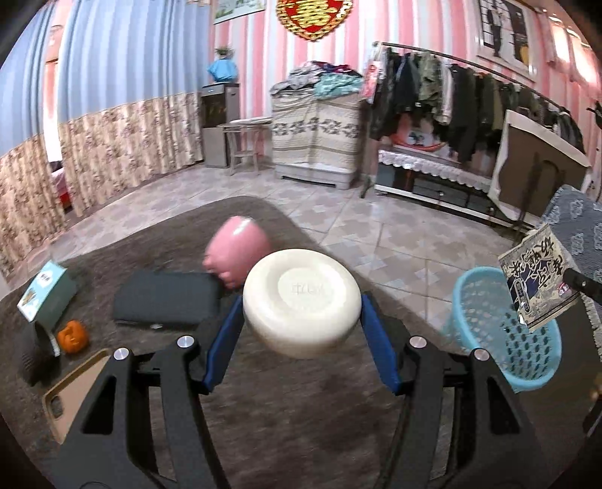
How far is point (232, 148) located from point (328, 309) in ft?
8.793

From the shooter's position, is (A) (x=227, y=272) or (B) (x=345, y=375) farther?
(A) (x=227, y=272)

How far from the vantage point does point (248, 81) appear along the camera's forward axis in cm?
221.1

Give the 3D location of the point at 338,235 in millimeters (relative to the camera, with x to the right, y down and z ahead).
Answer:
(224, -23, 1366)

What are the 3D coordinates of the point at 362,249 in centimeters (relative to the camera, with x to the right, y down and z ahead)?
(33.7, 5.3, 125.5)

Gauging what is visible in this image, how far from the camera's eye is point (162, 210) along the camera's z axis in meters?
1.612

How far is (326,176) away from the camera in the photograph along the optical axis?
6.465ft

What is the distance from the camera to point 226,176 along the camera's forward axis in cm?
227.1

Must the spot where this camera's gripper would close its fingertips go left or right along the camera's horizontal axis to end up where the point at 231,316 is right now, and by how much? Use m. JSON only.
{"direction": "left", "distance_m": 0.029}

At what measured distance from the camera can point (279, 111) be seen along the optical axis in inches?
71.79

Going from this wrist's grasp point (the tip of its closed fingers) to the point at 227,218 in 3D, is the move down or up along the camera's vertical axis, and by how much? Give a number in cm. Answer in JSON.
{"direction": "up", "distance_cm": 7.3}

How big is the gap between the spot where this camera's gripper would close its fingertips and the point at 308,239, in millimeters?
258

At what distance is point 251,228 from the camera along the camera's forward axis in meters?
0.273

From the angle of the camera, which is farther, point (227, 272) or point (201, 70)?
point (201, 70)

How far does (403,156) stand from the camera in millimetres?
1701

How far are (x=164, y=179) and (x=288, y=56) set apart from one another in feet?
6.351

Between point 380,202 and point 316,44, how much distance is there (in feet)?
5.700

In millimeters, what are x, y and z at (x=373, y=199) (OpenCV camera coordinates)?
(603, -333, 1857)

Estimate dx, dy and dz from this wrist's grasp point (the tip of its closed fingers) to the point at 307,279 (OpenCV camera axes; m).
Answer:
(0.004, -0.015, -0.017)

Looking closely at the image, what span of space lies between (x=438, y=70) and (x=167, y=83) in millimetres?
2623

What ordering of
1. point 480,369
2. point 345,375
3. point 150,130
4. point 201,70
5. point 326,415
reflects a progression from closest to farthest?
point 480,369, point 326,415, point 345,375, point 150,130, point 201,70

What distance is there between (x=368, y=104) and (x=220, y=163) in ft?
5.850

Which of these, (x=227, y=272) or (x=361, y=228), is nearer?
(x=227, y=272)

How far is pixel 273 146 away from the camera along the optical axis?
2033 mm

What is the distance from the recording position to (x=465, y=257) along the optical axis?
1193 millimetres

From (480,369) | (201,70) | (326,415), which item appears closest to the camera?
(480,369)

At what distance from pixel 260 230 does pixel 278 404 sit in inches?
7.59
